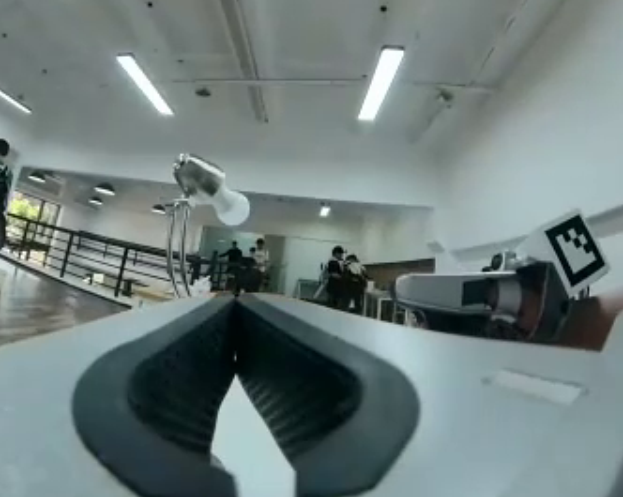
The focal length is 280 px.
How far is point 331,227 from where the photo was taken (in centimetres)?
613.4

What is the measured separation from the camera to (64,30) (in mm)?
2072

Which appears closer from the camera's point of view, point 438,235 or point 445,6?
point 445,6

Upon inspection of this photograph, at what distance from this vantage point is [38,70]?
276.3 centimetres

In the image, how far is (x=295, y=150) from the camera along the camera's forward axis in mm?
4348

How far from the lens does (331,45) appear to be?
2641mm

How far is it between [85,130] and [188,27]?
11.737 feet

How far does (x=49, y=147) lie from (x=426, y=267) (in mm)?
7674

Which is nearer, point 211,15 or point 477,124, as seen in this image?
point 211,15

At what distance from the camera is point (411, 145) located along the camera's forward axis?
4.423 metres

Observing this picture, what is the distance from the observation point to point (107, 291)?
4.345m

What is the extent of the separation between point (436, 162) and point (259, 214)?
11.676 feet

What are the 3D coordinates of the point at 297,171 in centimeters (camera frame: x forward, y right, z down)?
(433.3, -19.0, -117.7)

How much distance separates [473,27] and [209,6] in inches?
108.72

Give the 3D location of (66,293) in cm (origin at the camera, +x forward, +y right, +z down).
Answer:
(352.0, -367.3, 99.8)

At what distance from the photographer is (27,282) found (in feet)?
10.305

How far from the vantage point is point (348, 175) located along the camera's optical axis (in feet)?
14.285

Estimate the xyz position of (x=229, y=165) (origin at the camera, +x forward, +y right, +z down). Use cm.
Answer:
(429.1, -128.7, -129.9)

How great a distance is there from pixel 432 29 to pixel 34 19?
5102mm

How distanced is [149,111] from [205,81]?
8.085 ft
